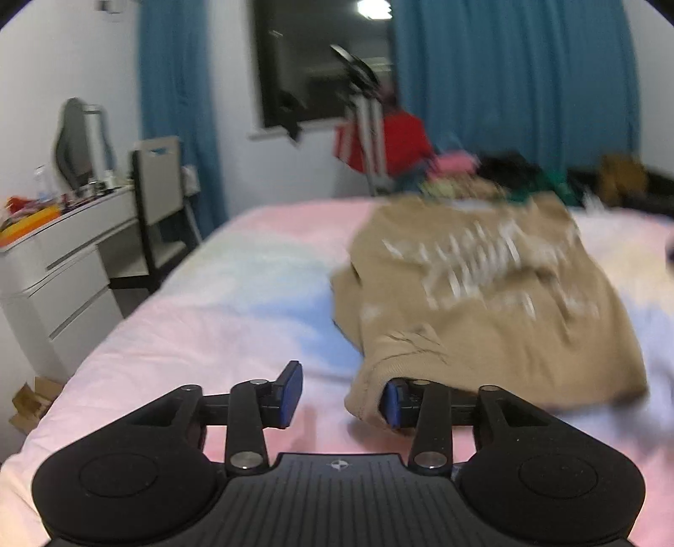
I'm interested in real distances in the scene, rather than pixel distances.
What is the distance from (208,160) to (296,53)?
0.89 meters

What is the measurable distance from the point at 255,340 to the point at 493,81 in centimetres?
173.9

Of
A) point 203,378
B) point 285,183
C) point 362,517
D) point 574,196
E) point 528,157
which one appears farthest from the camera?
point 285,183

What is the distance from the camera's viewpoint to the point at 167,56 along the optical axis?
4.512 feet

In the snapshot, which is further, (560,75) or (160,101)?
(160,101)

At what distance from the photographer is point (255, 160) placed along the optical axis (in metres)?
1.75

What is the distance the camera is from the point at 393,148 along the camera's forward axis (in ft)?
3.98

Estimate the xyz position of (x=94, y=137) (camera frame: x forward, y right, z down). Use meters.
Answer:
(1.199, -1.419, -0.880)

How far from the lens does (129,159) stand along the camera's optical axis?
0.96 m

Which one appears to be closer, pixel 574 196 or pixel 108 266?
pixel 574 196

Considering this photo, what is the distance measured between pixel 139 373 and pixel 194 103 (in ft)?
6.47

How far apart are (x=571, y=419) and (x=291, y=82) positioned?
206.1 cm

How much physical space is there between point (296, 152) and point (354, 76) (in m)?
0.90

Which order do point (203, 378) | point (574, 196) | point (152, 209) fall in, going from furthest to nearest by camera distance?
point (152, 209) > point (574, 196) > point (203, 378)

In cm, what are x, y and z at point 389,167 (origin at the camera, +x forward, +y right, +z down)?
(125.5, 21.2, -53.0)

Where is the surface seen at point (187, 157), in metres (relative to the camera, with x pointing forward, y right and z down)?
(1.707, -0.991, -0.861)

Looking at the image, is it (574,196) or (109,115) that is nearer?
(574,196)

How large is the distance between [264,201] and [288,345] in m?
1.75

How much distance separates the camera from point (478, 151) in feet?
4.69

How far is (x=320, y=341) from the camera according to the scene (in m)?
0.28

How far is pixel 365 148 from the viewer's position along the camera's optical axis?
40.10 inches

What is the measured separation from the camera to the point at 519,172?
114.2 cm

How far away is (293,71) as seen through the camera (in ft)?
5.16
